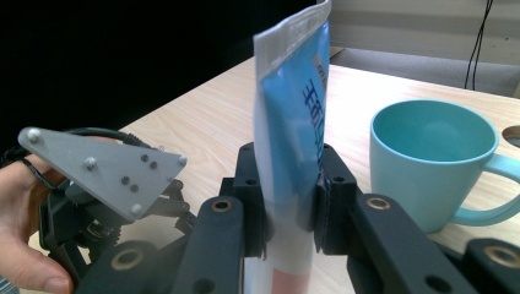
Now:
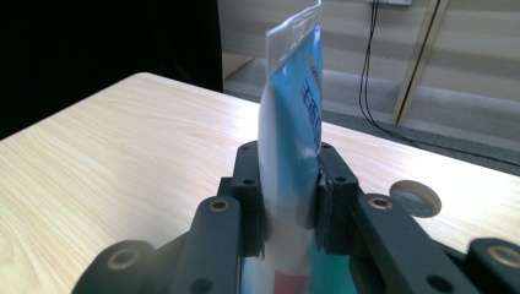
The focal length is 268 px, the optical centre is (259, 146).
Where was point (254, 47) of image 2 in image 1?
[347, 36]
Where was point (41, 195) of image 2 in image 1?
[213, 127]
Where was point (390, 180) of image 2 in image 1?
[504, 125]
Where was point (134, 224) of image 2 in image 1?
hidden
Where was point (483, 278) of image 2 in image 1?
on the gripper
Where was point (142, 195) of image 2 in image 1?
hidden
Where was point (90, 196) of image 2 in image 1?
[246, 129]
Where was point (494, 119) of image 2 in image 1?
out of view
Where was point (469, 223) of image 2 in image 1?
out of view
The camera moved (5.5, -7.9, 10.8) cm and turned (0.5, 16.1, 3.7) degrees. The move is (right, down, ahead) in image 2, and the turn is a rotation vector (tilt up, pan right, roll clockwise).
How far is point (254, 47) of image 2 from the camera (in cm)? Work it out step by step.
In image 1: (347, 36)
Lens distortion: small
Corrected for the turn = (347, 36) rotated by (-0.5, -16.1, -3.7) degrees = (262, 41)
Parallax in x = 262 - 254 = 8 px, too small to triangulate
Depth by eye ≈ 161.2 cm
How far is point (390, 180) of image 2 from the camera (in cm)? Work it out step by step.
In image 1: (504, 125)
Lens distortion: small
Corrected for the turn = (504, 125) rotated by (-0.5, -16.1, -3.7) degrees = (390, 120)
Parallax in y = 120 - 180 = -60 px
Pixels from centre = 120 - 146 = -26 px
Depth = (focal length · move down - pixels from centre · move ahead) / parallax = (268 · (-7.9) - (-26) · 10.8) / (-60) = (-2117.2 - (-280.8)) / (-60) = -1836.4 / (-60) = 30.6 cm
